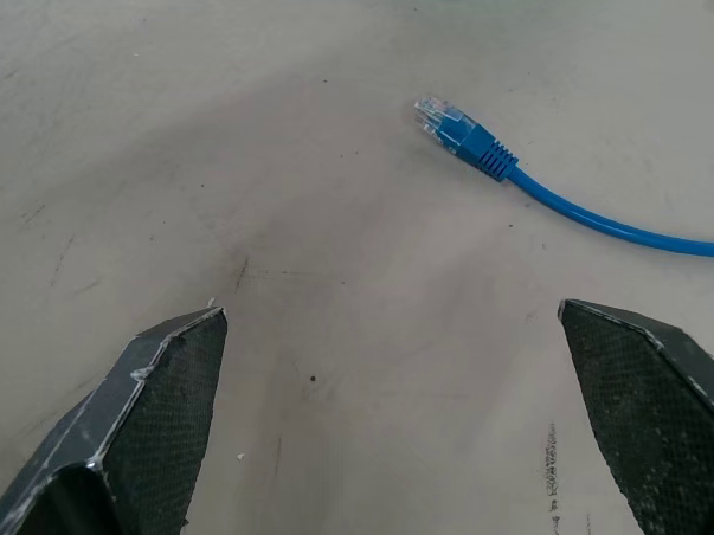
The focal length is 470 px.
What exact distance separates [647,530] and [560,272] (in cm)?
8.8

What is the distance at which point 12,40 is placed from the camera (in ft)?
0.563

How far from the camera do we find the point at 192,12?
190mm

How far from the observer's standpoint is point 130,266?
0.132 meters

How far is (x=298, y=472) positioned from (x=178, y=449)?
4.6cm

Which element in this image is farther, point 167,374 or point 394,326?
point 394,326

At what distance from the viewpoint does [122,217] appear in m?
0.140

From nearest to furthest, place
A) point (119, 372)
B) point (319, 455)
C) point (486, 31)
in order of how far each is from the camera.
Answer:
point (119, 372) < point (319, 455) < point (486, 31)

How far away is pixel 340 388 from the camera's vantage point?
122 millimetres

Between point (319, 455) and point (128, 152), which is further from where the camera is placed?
point (128, 152)

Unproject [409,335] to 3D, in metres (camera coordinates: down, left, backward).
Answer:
(0.019, -0.015, -0.132)

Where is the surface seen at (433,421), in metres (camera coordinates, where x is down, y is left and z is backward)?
(0.040, -0.020, -0.121)

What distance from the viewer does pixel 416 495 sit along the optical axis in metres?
0.112

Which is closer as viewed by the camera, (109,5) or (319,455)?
(319,455)

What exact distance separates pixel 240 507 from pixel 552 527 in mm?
75

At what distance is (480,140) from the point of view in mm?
163

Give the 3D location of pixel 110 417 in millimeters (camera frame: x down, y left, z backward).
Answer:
(20, 32, -61)

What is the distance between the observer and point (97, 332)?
0.121m

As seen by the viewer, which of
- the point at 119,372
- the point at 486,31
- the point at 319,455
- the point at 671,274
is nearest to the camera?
the point at 119,372

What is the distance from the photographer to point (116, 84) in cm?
16.7

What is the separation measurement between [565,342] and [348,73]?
0.410 feet

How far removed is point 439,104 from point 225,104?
0.261 feet

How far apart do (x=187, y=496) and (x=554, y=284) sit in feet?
0.386
